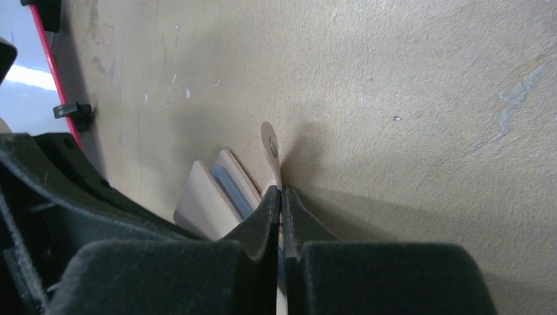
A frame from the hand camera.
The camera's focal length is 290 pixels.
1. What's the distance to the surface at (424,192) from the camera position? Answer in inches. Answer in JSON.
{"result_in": 4.2}
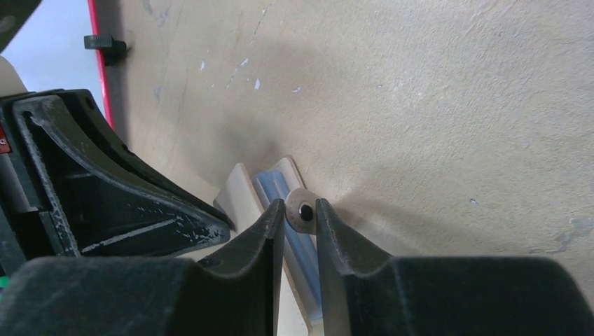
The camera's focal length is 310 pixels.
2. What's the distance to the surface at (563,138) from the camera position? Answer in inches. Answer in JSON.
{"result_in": 4.4}
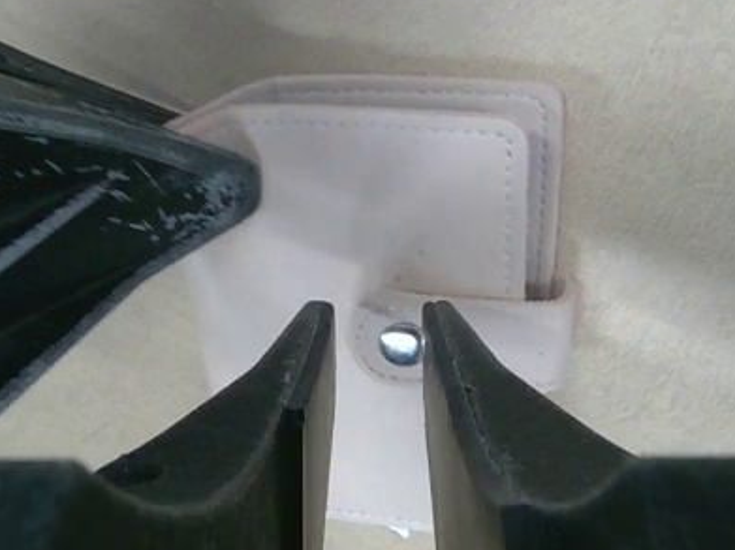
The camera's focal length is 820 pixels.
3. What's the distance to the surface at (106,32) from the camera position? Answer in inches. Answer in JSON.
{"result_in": 7.2}
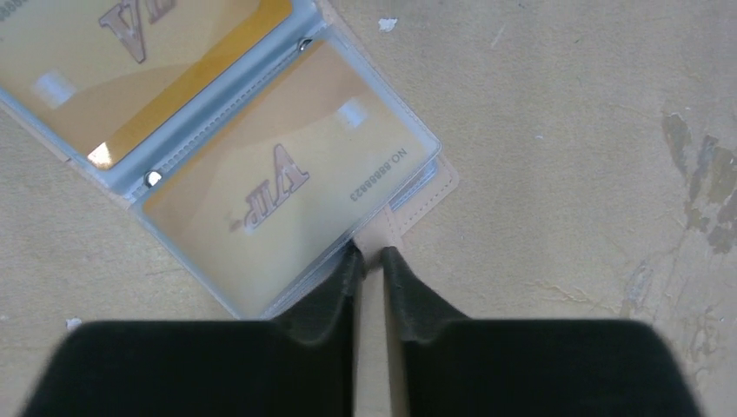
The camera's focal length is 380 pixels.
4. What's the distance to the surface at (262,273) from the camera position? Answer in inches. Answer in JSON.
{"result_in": 5.2}
